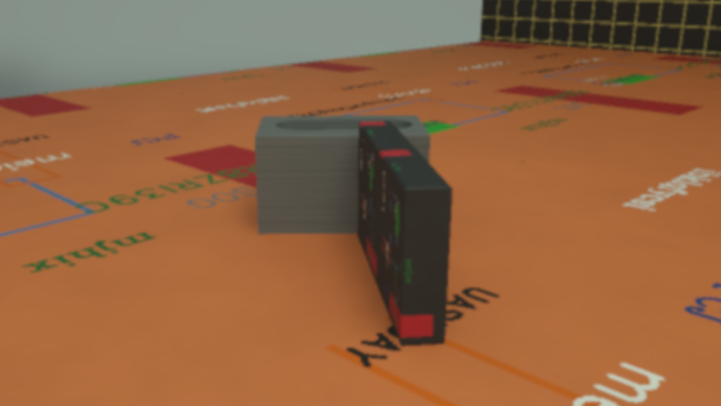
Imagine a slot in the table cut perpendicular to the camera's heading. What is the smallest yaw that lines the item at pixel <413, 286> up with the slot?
roughly 82 degrees
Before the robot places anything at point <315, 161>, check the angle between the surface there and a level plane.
roughly 90 degrees
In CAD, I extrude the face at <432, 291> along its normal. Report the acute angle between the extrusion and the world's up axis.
roughly 90 degrees
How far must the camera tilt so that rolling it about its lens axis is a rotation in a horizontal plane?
roughly 72 degrees
